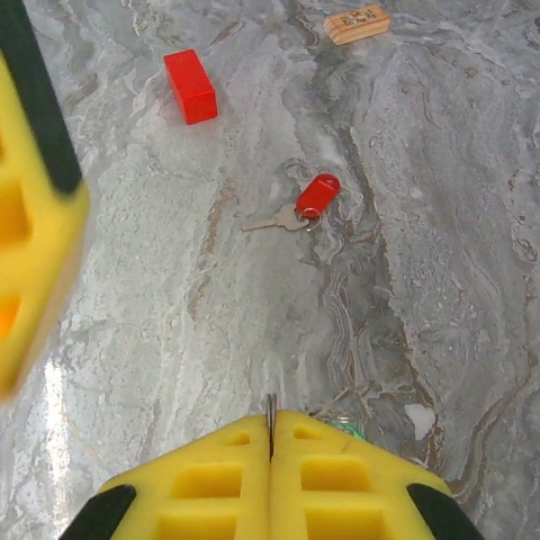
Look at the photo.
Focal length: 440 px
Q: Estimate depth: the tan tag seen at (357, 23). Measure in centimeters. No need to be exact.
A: 44 centimeters
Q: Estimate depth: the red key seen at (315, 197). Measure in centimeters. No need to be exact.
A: 35 centimeters
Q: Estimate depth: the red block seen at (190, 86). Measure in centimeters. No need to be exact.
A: 38 centimeters
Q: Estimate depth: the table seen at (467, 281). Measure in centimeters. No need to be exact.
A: 32 centimeters
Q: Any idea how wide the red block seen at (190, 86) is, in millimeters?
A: 34 millimeters
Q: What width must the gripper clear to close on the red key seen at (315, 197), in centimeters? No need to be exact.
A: 2 centimeters
